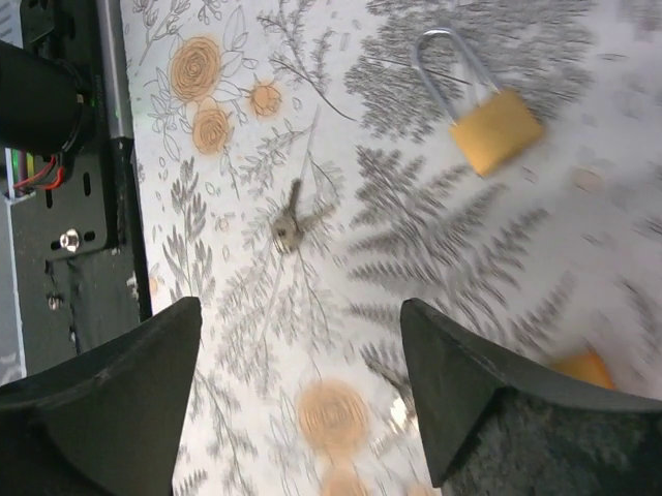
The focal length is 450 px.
**Question:** The point at column 647, row 280 closer than 0.094 meters to the lens?
(A) Yes (B) No
**Answer:** (B) No

**Question:** If I'm looking through this camera, how far away is the point at column 144, row 291?
(A) 0.282 meters (B) 0.163 meters
**Answer:** (A) 0.282 meters

**Question:** Next, the distance between the point at column 486, row 467 and the point at column 178, row 335.
(A) 0.042 meters (B) 0.082 meters (C) 0.308 meters (D) 0.159 meters
**Answer:** (B) 0.082 meters

**Question:** Can you estimate how far the point at column 473, row 389 is from the point at column 144, row 291?
(A) 0.243 meters (B) 0.166 meters
**Answer:** (A) 0.243 meters

